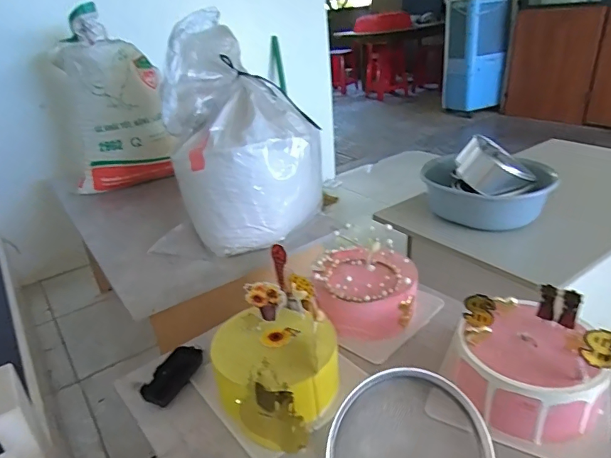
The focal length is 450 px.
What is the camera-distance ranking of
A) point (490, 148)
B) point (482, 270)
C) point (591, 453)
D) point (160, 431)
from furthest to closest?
point (482, 270) → point (490, 148) → point (160, 431) → point (591, 453)

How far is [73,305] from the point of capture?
5.717ft

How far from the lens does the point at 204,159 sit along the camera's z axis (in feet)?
3.240

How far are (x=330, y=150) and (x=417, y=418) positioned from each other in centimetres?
230.3

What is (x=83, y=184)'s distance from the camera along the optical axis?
1.437 metres

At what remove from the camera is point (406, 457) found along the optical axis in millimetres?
463

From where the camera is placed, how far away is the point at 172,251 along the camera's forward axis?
1.023 metres

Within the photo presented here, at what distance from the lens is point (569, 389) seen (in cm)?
52.3

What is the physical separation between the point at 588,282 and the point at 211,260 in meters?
1.031

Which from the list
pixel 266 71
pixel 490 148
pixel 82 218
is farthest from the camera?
pixel 266 71

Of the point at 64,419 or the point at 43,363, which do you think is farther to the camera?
the point at 43,363

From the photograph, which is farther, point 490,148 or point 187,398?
point 490,148

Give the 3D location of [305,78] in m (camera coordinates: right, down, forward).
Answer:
(-0.004, -0.803, 2.412)

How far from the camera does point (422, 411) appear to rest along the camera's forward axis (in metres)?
0.477

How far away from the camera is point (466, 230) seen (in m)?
1.267

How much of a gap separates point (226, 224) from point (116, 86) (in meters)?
0.678

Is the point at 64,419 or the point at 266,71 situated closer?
the point at 64,419

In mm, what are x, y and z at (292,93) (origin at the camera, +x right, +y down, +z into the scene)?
(-71, -720, 2409)

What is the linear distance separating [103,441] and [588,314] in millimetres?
1368

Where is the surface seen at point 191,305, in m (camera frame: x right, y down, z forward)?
(-0.246, 0.165, 0.952)

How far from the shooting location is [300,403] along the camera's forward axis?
0.564m

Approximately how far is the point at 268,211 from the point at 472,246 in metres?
0.612

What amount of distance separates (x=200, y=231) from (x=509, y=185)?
0.740 meters
